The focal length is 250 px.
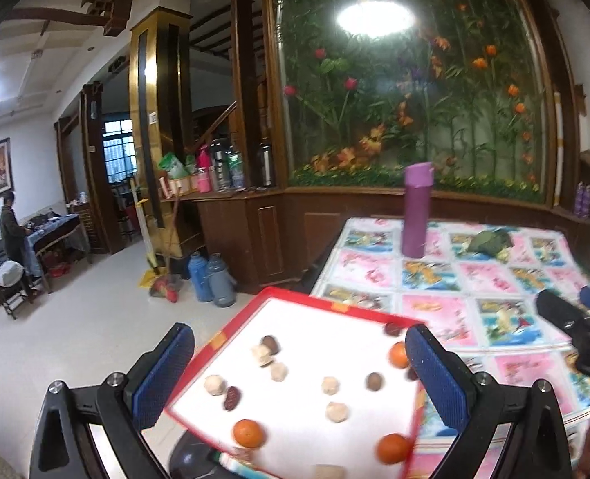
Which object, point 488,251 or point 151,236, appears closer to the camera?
point 488,251

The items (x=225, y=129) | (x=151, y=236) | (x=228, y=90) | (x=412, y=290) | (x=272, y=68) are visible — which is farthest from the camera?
(x=228, y=90)

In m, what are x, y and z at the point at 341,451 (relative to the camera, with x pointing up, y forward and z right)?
(-0.201, 0.174, 0.043)

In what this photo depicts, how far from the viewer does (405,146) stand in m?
1.28

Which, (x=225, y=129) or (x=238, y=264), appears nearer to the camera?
(x=238, y=264)

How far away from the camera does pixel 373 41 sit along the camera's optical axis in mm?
1075

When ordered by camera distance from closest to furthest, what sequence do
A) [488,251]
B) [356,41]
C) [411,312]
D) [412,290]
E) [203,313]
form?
[411,312]
[412,290]
[488,251]
[356,41]
[203,313]

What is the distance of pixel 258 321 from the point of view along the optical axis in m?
0.37

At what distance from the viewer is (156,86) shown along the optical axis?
59.71 inches

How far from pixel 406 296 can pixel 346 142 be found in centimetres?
118.5

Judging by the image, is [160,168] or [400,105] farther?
[160,168]

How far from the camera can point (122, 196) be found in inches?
126.83

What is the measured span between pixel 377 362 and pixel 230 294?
4.966 feet

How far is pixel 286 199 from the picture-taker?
1.58m

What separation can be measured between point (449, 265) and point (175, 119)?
85.35 inches

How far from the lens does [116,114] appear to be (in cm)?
381.8

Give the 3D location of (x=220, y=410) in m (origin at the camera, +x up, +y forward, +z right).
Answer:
(-0.186, 0.223, -0.083)

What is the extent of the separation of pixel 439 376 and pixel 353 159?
1446mm

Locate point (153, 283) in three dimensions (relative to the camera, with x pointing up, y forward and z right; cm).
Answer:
(-35.4, 185.1, -118.1)

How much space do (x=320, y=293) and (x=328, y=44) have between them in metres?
1.48

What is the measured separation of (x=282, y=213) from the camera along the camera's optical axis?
5.318 ft

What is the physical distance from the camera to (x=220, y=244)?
1.72 metres

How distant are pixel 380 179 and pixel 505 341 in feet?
4.10
